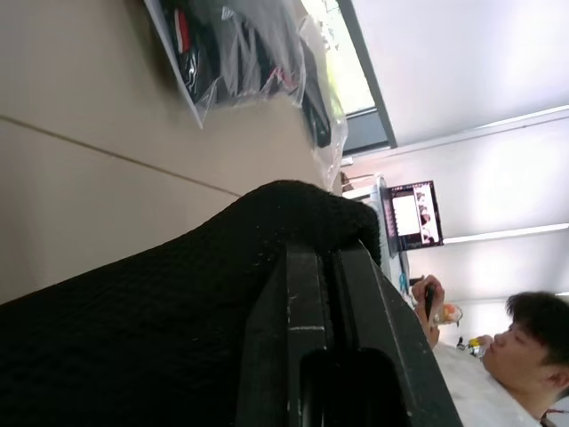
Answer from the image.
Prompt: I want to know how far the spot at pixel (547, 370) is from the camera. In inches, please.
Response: 32.6 inches

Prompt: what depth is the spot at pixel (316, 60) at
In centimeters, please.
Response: 46.0 centimeters

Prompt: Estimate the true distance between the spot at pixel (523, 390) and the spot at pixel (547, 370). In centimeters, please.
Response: 7.5 centimeters

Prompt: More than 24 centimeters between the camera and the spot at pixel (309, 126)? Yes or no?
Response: yes

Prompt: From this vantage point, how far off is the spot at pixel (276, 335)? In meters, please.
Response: 0.061 meters

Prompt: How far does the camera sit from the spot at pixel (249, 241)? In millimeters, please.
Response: 94 millimeters

